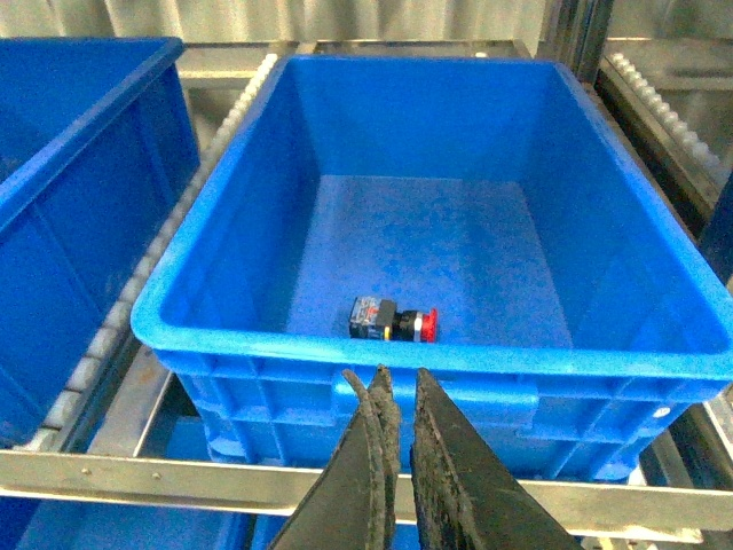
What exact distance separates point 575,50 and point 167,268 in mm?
890

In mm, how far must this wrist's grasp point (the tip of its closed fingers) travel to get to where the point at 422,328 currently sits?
318

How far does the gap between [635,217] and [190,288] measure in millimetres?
317

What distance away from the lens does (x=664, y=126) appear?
0.720m

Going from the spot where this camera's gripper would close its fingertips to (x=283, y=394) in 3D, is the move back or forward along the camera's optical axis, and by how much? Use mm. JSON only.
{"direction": "forward", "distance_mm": 165}

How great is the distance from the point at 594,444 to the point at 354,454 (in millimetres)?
270

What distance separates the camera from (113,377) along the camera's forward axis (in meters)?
0.430

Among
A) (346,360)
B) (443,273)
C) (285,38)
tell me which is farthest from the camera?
(285,38)

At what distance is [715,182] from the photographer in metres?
0.595

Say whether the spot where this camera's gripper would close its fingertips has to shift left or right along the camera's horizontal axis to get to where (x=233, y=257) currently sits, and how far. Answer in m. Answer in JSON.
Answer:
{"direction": "left", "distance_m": 0.113}

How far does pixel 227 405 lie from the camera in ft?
0.888

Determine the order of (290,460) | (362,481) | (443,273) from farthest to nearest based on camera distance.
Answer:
(443,273), (290,460), (362,481)

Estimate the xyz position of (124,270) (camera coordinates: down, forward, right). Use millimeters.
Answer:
(-10, 512, -273)

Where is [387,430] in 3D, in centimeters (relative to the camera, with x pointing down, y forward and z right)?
(2.6, 7.8, 0.4)

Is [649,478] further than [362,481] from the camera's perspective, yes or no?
Yes

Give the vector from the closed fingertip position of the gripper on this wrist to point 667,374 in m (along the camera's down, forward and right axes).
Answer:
(0.023, 0.115, 0.136)

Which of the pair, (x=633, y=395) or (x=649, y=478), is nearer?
(x=633, y=395)

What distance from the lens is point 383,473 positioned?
6.7cm

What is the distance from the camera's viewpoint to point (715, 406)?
362 millimetres

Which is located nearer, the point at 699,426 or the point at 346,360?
the point at 346,360

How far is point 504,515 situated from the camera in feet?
0.199

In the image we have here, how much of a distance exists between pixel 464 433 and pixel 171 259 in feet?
0.784

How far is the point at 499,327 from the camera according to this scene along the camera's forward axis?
457 millimetres

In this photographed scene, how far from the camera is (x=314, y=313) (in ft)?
1.546

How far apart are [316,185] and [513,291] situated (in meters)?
0.305

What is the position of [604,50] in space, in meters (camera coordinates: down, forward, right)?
(-0.437, 0.863, 0.455)

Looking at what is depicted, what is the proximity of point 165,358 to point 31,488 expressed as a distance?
25.5cm
